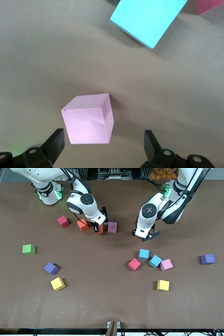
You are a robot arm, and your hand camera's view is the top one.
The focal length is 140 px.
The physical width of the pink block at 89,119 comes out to 8.1 centimetres.
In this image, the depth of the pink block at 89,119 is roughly 19.6 centimetres.
